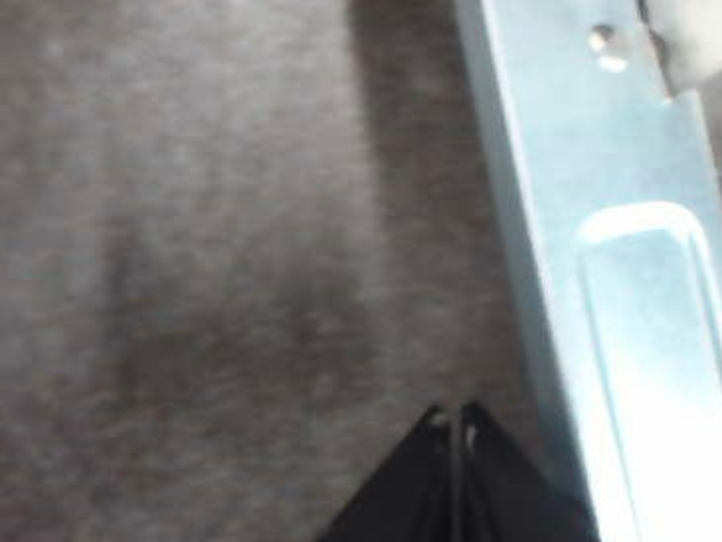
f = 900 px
The spot at pixel [711, 455] appears at a camera distance of 0.10 m.
The difference in camera distance, the spot at pixel [362, 56] minus the spot at pixel [659, 376], is 0.04 m.
Seen from the camera, the spot at pixel [372, 361] lies at a depth of 0.14 m.
The z-distance from the camera to the spot at pixel [378, 349] is 0.14 m.
Along the camera's viewing axis, the spot at pixel [103, 359] is 0.12 m out.
